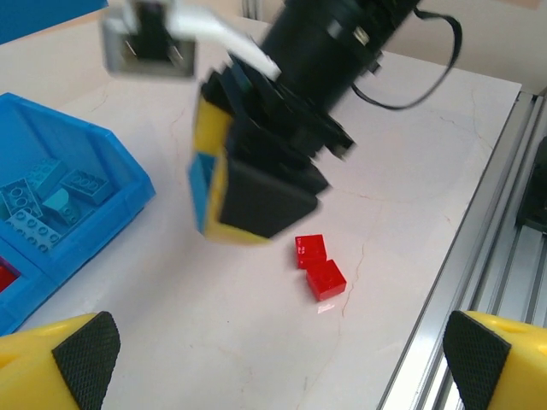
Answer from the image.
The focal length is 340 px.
If someone meant to list the small red plastic brick at (326,279) and the red lego at (4,277) from right to left but mistakenly went left to right, which would they name first, the small red plastic brick at (326,279) or the red lego at (4,277)?

the red lego

After turning this image a quarter turn counterclockwise, is the red lego at (4,277) above or below the small red plastic brick at (326,279)?

below

